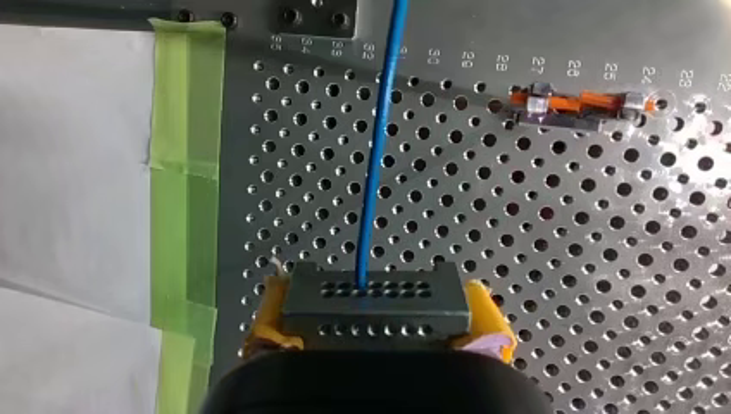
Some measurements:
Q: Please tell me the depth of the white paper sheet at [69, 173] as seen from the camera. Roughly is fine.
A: 38 cm
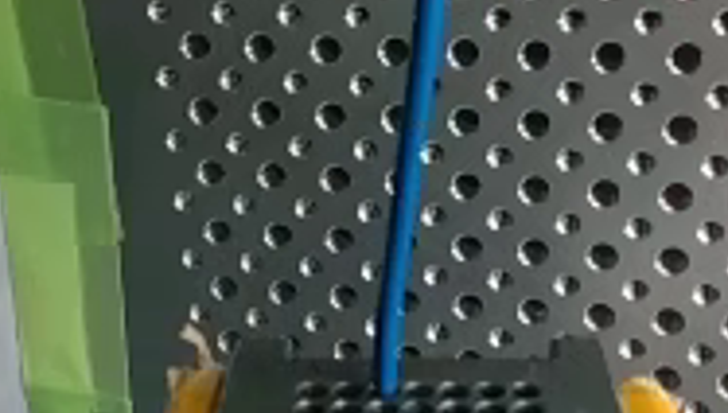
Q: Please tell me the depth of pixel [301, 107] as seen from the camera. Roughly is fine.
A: 35 cm
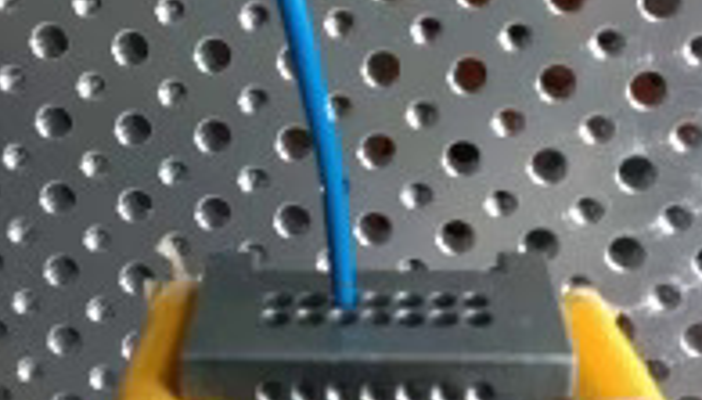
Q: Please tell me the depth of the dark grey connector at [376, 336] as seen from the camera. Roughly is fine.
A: 12 cm
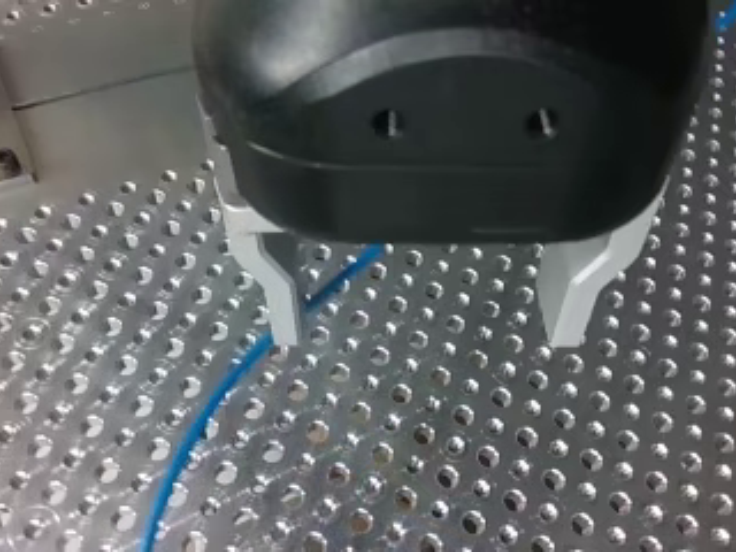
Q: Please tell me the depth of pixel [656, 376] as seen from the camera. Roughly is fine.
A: 32 cm
